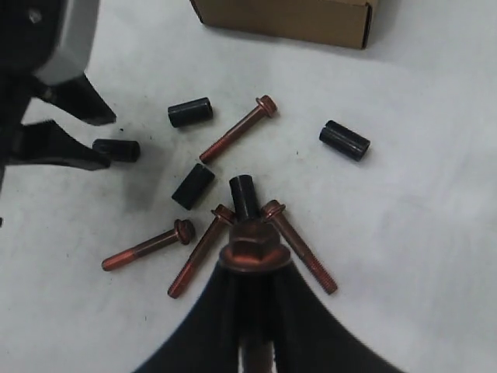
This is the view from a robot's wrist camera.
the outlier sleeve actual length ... 3.6 centimetres.
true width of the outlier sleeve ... 1.8 centimetres.
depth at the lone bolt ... 30.5 centimetres.
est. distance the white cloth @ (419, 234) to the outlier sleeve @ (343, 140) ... 8.2 centimetres.
